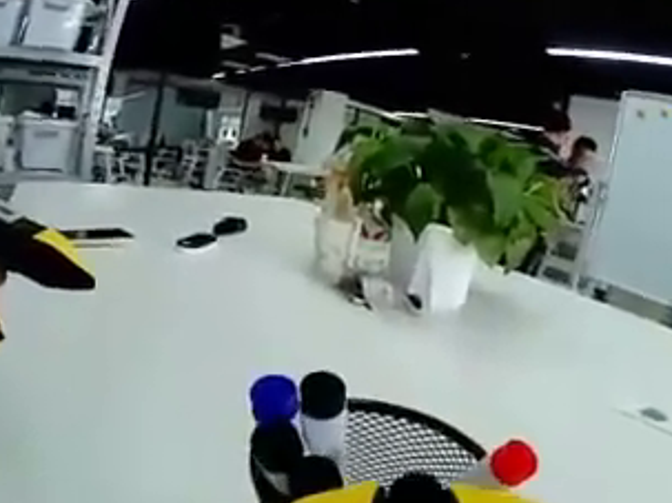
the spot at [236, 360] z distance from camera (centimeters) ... 42.3
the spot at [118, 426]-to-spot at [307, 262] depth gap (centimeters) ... 60.1
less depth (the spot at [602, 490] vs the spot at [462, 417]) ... spot at [602, 490]
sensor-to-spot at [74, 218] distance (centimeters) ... 90.3
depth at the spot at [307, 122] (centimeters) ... 557.1
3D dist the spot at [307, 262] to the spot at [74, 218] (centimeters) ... 52.8
